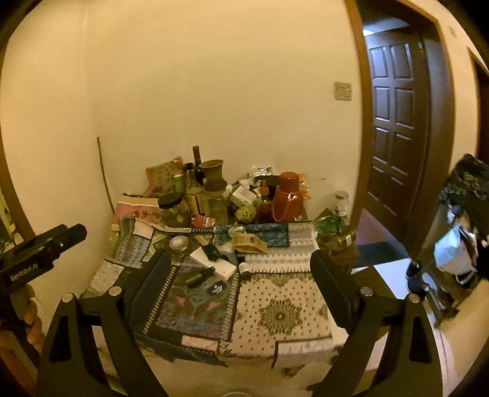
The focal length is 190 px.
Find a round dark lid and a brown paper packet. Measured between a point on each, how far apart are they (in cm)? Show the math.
Round dark lid: at (216, 288), depth ≈ 45.4 cm
Brown paper packet: at (249, 242), depth ≈ 51.2 cm
Difference in the image plane ≈ 14.3 cm
Depth difference = 51.2 - 45.4 = 5.8 cm
Straight-line distance = sqrt(difference in the image plane^2 + depth difference^2) = sqrt(14.3^2 + 5.8^2) = 15.4 cm
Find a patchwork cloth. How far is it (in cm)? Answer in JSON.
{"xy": [280, 314], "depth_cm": 36.4}
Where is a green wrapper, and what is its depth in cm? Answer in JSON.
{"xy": [331, 224], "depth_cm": 78.4}
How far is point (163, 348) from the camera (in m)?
0.32
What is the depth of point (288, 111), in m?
0.73
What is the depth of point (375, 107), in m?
1.26
